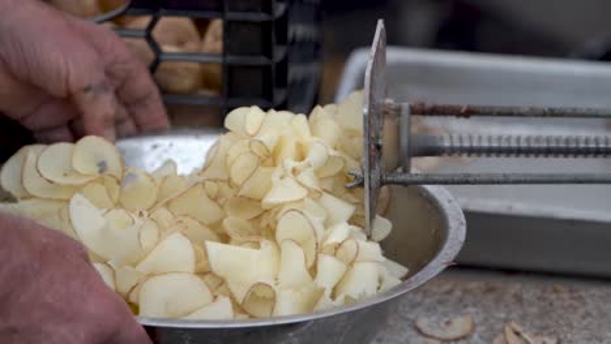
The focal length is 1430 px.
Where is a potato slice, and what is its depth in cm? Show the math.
Location: (172, 296)
Endpoints: (140, 300), (209, 291)
Size in pixels = √((209 − 140)² + (300 − 291)²) = 70 px
Physical size ≈ 5.4 cm
Depth = focal length × physical size ÷ size in pixels = 1430 × 5.4 ÷ 70 = 110.3 cm
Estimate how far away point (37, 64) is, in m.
1.395
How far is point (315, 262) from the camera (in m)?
1.164
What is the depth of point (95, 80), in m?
1.429
